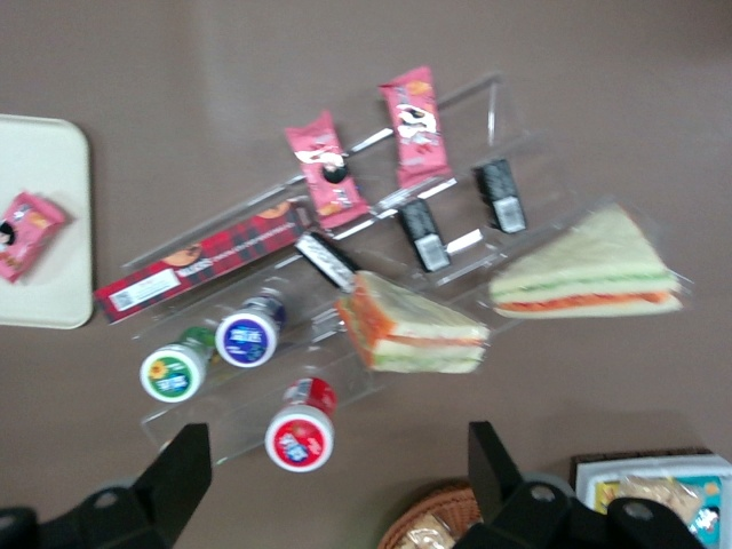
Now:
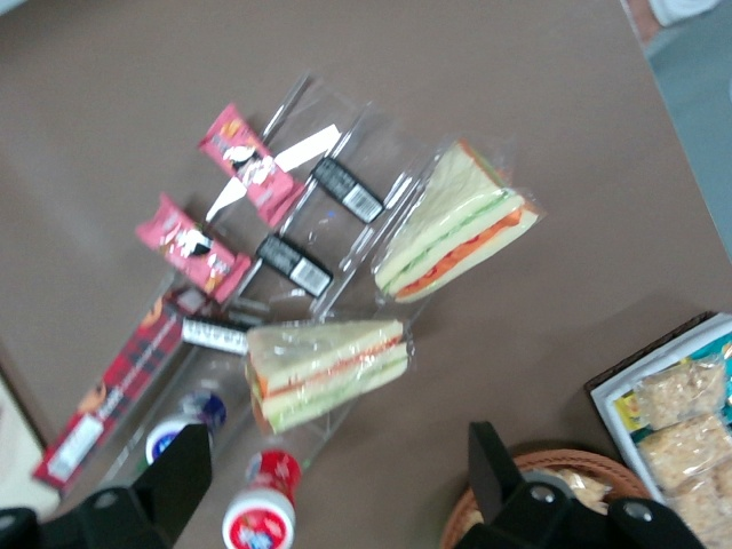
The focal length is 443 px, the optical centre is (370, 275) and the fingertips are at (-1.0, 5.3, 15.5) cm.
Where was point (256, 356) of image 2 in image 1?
[377, 298]
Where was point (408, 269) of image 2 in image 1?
[531, 291]
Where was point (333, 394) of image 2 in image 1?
[423, 361]
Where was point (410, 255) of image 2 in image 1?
[541, 280]
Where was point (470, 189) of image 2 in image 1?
[635, 255]
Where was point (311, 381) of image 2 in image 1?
[417, 342]
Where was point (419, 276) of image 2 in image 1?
[534, 300]
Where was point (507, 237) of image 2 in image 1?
[638, 308]
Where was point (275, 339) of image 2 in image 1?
[388, 289]
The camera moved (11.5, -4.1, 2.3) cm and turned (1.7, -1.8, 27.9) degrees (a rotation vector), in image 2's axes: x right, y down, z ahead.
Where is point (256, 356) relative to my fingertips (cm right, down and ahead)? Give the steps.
Match in image 1: (377, 298)
Lens distortion: small
With the camera's turn undone = (377, 298) rotated by (-1.7, 1.8, -27.9) degrees = (404, 301)
Disparity in x = 404 - 256 = 148 px
Pixels from centre = 404 - 370 = 34 px
Depth = (focal length * move right - pixels from centre * move ahead) / disparity = (443 * 11.5 - 34 * 2.3) / 148 = (5094.5 - 78.2) / 148 = 5016.3 / 148 = 33.9 cm
Right of the camera = (x - centre x) * depth / focal length = (256 - 370) * 33.9 / 443 = -8.7 cm
Down from the camera = (y - centre y) * depth / focal length = (356 - 275) * 33.9 / 443 = 6.2 cm
Offset = (right, down, depth) - fingertips = (-8.7, 6.2, 33.9) - (-1.0, 5.3, 15.5) = (-7.7, 0.9, 18.4) cm
If I closed now, would that point be between the fingertips? no
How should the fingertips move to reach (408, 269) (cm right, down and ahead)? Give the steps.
Match in image 1: (531, 291)
Lens distortion: small
With the camera's turn undone = (531, 291) rotated by (-1.7, 1.8, -27.9) degrees = (538, 222)
Disparity in x = 538 - 408 = 130 px
Pixels from centre = 538 - 370 = 168 px
Depth = (focal length * move right - pixels from centre * move ahead) / disparity = (443 * 11.5 - 168 * 2.3) / 130 = (5094.5 - 386.4) / 130 = 4708.1 / 130 = 36.2 cm
Right of the camera = (x - centre x) * depth / focal length = (408 - 370) * 36.2 / 443 = 3.1 cm
Down from the camera = (y - centre y) * depth / focal length = (269 - 275) * 36.2 / 443 = -0.5 cm
Offset = (right, down, depth) - fingertips = (3.1, -0.5, 36.2) - (-1.0, 5.3, 15.5) = (4.1, -5.8, 20.7) cm
If I closed now, would that point be between the fingertips? no
